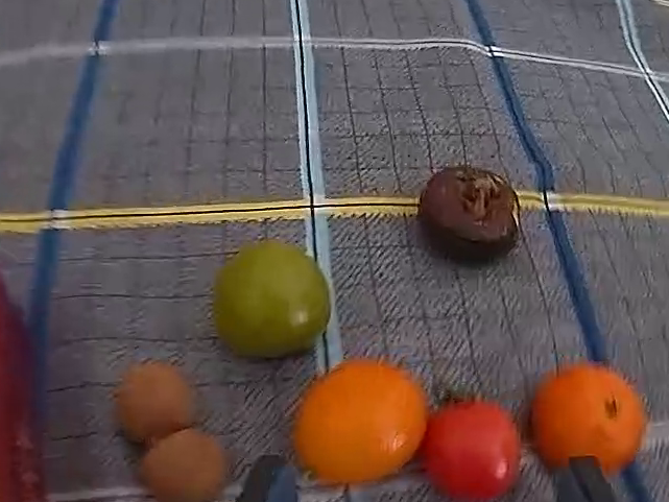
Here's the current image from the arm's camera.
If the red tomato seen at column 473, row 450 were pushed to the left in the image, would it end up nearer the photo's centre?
Yes.

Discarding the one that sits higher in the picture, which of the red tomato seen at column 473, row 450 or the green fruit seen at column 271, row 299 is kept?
The red tomato.

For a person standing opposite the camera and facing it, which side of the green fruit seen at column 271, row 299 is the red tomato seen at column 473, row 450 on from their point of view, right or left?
Left.

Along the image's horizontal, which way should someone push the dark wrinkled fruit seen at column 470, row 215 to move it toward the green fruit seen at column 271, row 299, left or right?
Left.

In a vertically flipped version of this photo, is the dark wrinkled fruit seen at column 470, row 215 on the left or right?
Right.

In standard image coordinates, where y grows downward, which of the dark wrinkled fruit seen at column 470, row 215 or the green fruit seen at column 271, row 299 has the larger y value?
The green fruit.

